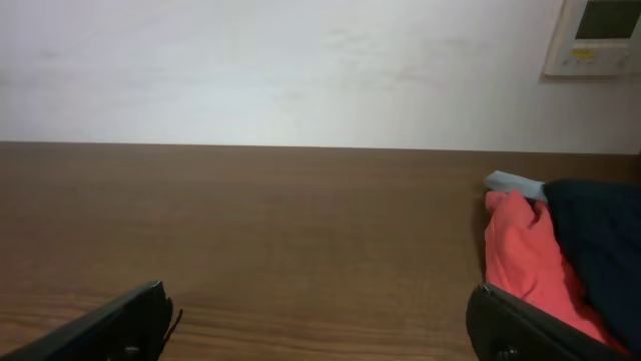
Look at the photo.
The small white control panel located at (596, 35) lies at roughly 49.9 centimetres from the camera.
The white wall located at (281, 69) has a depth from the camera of 56.9 centimetres.
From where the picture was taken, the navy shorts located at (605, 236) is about 30.6 centimetres away.
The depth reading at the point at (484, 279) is 32.6 centimetres.
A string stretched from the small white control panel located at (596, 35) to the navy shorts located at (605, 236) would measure 37.3 centimetres.
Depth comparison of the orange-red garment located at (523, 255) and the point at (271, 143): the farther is the point at (271, 143).
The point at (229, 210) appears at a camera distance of 44.6 centimetres.
